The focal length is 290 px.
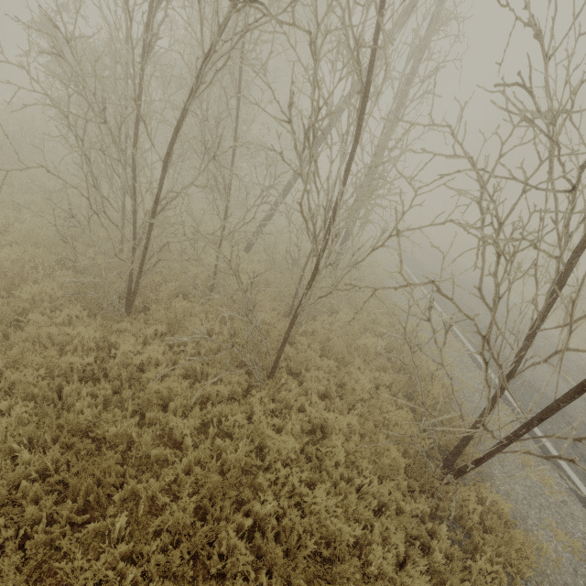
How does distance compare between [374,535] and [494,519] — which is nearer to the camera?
[374,535]

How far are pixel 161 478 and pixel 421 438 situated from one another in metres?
4.93

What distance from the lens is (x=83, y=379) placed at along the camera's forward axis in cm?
532

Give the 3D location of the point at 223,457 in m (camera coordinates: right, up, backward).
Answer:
(-1.12, -2.67, -4.75)

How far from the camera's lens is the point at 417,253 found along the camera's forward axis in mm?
20094

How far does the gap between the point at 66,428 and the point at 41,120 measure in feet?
62.5

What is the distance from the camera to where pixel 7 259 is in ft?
22.7

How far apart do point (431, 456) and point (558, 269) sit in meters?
4.59

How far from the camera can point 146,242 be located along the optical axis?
5449mm

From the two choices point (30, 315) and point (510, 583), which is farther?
point (30, 315)

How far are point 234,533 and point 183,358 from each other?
3504 millimetres

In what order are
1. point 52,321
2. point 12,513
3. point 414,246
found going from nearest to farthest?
point 12,513
point 52,321
point 414,246

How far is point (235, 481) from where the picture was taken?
4371 millimetres

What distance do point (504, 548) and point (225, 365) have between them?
18.3 feet

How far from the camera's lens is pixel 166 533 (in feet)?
11.8

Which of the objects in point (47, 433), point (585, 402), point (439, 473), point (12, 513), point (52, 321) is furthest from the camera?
point (585, 402)

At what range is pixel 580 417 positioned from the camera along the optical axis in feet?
9.74

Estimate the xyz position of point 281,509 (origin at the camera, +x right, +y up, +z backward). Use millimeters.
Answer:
(-160, -3026, -4094)

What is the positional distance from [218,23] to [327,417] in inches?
251

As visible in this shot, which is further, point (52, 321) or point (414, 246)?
point (414, 246)

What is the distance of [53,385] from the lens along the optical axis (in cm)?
475

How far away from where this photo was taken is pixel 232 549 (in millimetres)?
3764
